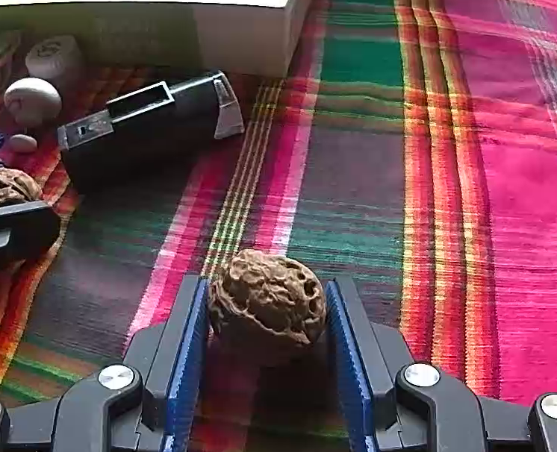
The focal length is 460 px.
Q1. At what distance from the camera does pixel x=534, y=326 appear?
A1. 0.124 m

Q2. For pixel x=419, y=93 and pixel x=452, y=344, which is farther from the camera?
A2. pixel x=419, y=93

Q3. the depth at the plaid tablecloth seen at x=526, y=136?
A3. 0.168 m

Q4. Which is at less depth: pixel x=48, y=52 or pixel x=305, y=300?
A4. pixel x=305, y=300

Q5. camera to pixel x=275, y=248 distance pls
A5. 0.144 m

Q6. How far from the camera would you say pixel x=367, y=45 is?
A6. 0.204 m

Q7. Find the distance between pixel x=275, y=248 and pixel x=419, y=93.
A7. 0.096 m

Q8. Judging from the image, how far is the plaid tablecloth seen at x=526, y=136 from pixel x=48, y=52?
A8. 0.214 m

